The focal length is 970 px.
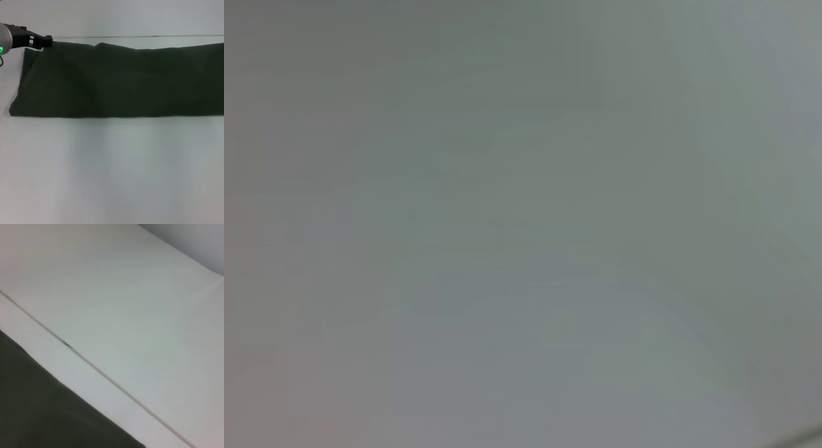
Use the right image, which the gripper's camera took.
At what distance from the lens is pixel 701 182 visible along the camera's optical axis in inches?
18.79

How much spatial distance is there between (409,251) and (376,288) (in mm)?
28

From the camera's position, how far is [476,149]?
524mm

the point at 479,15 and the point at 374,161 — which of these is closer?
the point at 374,161

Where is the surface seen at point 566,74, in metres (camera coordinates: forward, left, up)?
(0.583, -0.026, 0.091)

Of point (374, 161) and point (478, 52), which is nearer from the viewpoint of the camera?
point (374, 161)

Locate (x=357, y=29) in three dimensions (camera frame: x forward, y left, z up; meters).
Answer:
(0.666, 0.114, 0.134)

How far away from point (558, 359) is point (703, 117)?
0.640 ft

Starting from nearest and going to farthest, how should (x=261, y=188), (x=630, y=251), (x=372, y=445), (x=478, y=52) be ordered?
(x=372, y=445) → (x=630, y=251) → (x=261, y=188) → (x=478, y=52)

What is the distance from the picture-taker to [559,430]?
36.1cm

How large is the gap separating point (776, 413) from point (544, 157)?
0.668 feet

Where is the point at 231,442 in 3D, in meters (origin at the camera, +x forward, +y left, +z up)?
(0.373, 0.110, -0.082)

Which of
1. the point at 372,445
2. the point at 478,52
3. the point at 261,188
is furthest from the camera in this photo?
the point at 478,52

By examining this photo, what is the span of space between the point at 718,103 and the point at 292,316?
0.259 metres

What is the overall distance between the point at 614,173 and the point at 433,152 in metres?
0.101

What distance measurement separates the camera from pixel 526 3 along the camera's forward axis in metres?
0.671

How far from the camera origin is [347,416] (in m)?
0.377

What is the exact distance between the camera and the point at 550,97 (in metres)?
0.561

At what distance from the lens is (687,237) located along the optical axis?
0.444 m

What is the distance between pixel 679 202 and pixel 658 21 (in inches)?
7.90

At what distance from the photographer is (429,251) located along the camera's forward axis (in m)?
0.455

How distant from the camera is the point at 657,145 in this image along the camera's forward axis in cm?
50.8
